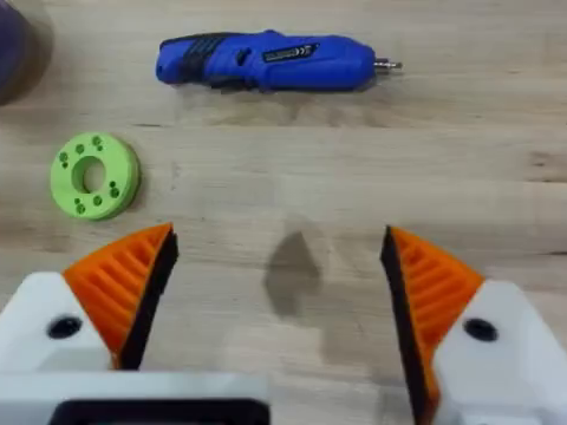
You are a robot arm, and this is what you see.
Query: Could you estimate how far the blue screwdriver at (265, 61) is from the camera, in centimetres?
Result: 38.2 centimetres
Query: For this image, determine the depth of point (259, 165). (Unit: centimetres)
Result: 41.5 centimetres
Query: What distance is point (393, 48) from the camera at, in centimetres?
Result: 40.9 centimetres
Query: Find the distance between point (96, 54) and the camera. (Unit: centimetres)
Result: 45.7 centimetres
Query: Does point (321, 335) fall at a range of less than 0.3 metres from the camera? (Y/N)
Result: N
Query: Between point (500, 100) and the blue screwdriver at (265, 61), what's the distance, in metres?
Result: 0.211 metres
